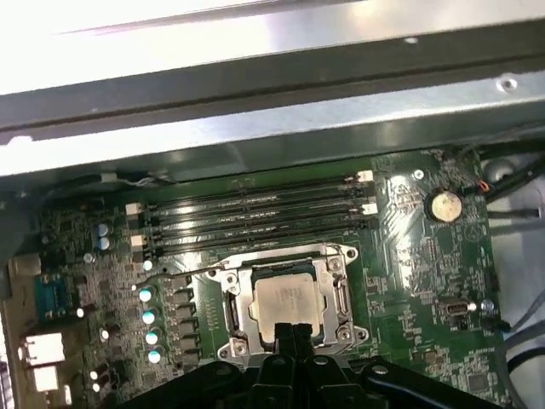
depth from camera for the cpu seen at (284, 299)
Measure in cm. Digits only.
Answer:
22.0
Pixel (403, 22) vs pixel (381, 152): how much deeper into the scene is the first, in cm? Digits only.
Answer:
3.6
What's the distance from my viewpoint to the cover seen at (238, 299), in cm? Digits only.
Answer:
22.1
